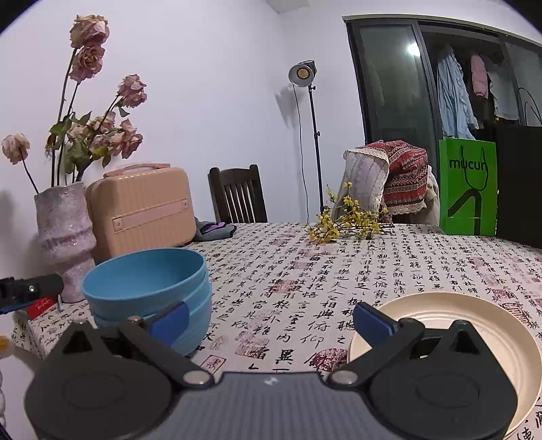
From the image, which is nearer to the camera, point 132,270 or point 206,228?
point 132,270

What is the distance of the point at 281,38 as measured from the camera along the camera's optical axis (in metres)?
1.789

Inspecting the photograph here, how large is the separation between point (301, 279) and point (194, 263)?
0.218 metres

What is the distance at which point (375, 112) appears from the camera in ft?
6.089

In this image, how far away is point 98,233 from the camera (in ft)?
1.704

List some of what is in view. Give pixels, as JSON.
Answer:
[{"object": "stacked blue bowls", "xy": [149, 291]}, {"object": "cream plate", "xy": [477, 323]}]

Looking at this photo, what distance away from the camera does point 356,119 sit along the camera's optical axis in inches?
72.24

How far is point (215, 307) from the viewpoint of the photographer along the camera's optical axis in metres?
0.387

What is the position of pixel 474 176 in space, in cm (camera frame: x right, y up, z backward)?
(57.0, 19.1, -52.2)

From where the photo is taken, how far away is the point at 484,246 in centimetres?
48.1

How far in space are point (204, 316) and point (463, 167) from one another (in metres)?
0.727

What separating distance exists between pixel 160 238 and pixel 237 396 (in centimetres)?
68.5

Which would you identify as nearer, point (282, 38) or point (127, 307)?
point (127, 307)

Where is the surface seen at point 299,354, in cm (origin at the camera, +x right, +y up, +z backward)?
(3.1, -12.6, -26.8)

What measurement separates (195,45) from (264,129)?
0.787 metres

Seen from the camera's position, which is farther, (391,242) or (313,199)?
(313,199)

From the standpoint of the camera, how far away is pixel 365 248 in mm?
578

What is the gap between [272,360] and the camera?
26.2 centimetres
